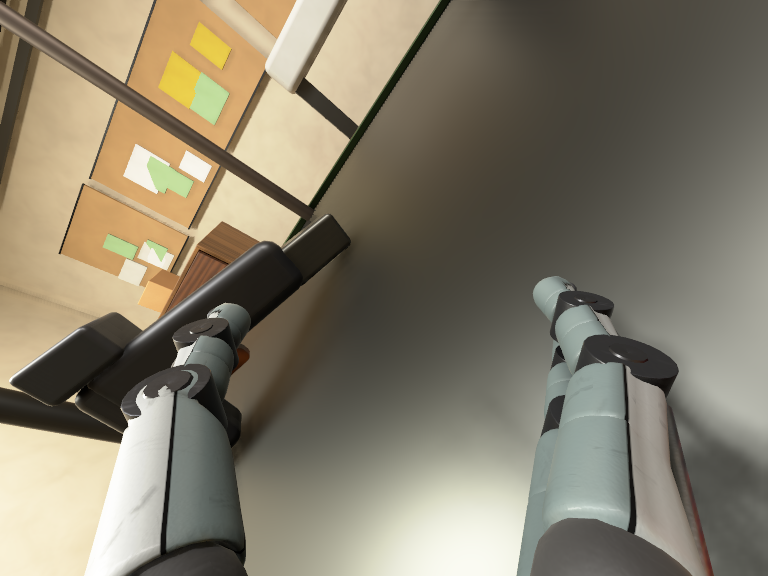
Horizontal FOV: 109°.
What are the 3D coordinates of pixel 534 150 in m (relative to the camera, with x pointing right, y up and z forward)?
(0.124, 0.113, 0.224)

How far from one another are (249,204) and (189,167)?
2.565 ft

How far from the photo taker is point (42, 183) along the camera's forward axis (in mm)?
3362

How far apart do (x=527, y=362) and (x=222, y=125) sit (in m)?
4.321

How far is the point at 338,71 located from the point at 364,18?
0.606m

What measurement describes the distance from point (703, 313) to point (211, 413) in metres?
0.170

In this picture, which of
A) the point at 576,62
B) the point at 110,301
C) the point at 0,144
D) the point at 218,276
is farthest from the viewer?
the point at 110,301

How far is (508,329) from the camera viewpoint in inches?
6.49

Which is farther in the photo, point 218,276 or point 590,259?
point 218,276

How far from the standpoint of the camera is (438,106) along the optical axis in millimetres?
489

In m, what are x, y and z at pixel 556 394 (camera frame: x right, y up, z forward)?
(0.056, -0.034, 0.088)

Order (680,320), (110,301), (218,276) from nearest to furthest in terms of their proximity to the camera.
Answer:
1. (680,320)
2. (218,276)
3. (110,301)

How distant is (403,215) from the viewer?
378 mm

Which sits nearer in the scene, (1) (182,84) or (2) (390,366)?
(2) (390,366)

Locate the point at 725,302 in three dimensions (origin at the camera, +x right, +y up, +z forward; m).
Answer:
(0.125, -0.005, 0.100)

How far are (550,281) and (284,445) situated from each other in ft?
1.142

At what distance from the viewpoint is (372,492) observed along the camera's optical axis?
188 mm

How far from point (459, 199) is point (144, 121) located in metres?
4.498

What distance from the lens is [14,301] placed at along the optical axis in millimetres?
3776

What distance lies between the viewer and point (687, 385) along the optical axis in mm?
97

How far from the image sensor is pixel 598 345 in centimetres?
6.9

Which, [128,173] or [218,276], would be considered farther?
[128,173]

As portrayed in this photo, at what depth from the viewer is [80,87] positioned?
301.4 cm
